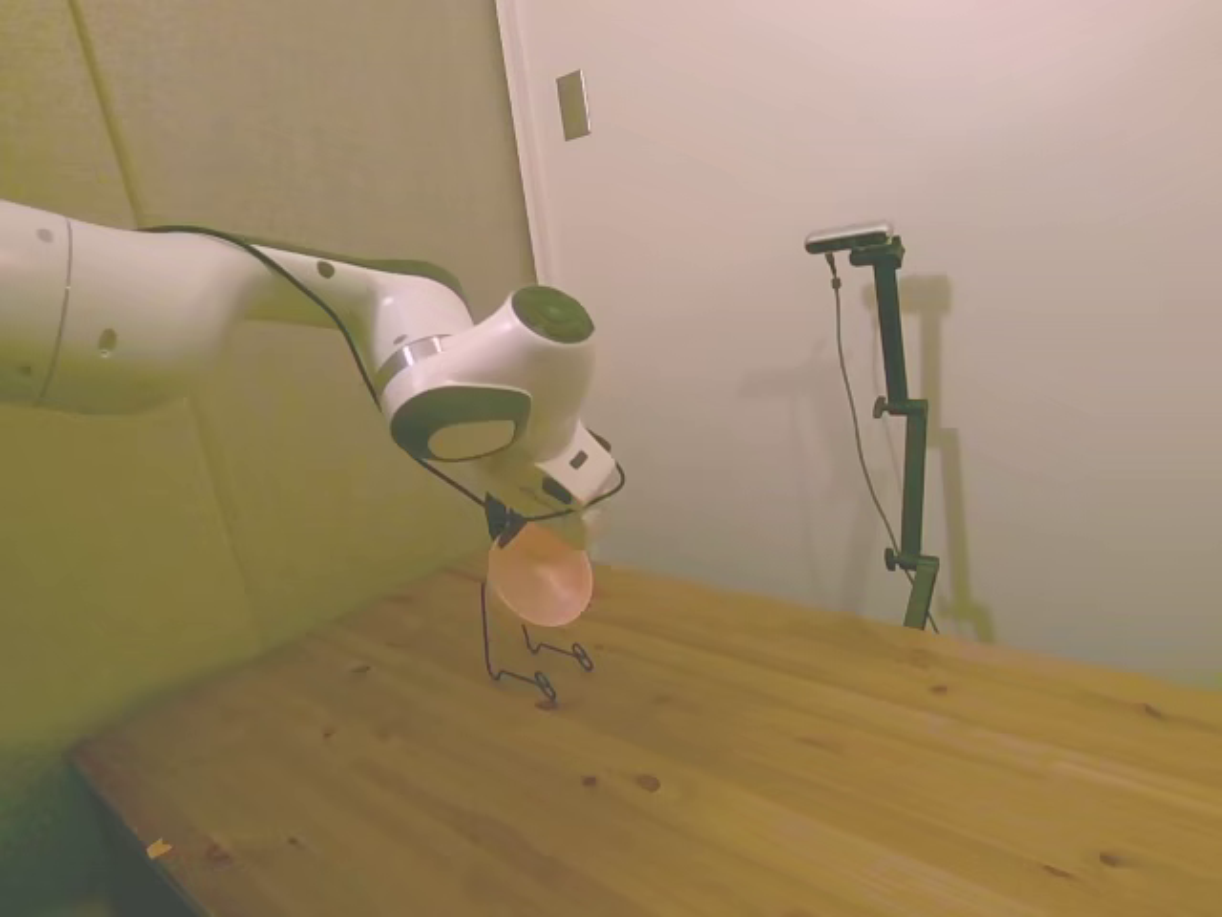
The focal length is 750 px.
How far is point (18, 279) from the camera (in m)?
0.374
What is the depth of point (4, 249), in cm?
37.3
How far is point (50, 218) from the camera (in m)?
0.401
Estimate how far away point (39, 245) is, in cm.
38.5
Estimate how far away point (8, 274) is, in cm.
37.2
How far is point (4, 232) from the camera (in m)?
0.377
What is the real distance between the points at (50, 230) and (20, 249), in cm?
2.2
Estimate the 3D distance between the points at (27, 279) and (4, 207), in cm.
4.6
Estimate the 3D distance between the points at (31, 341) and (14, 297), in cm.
2.3
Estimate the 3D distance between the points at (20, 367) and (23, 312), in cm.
3.0
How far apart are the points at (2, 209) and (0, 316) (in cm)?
6.0
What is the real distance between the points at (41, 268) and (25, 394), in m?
0.071
